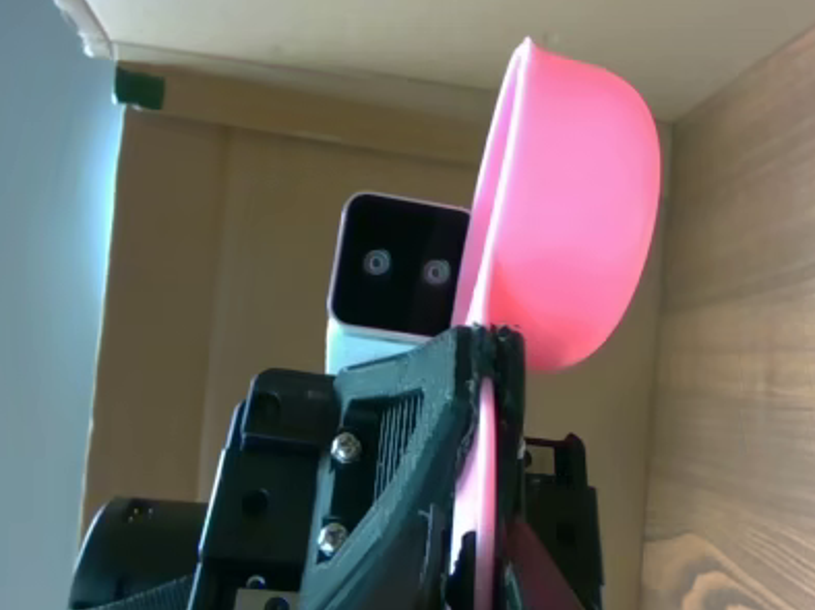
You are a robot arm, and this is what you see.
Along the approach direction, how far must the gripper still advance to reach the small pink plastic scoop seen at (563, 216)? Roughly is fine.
About 5 cm.

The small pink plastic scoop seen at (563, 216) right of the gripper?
yes

